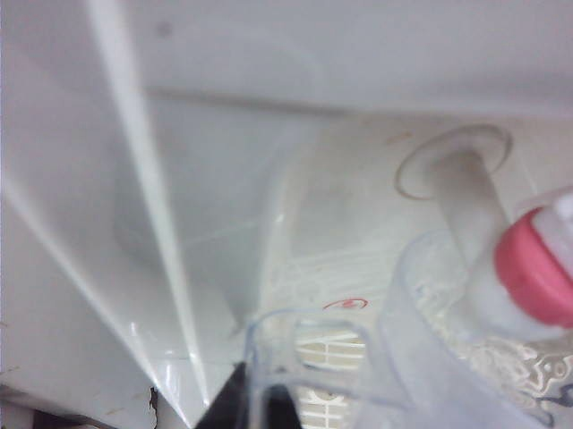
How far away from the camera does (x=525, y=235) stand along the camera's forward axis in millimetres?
80

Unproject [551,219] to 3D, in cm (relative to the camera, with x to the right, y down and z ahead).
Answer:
(4.8, 0.1, 7.6)

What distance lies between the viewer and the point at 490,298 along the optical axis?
8.9cm

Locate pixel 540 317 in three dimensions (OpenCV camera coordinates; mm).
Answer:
(49, 20, 81)

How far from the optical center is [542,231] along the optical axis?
7.8 cm

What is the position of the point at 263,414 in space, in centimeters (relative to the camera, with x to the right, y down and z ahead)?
(-0.6, 3.7, 7.7)

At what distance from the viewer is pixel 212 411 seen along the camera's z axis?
78 millimetres

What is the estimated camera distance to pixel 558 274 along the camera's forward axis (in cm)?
7.6

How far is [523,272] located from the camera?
0.08 m

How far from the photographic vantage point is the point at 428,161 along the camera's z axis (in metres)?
0.12

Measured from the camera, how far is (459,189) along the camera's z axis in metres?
0.11

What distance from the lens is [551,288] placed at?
0.08m
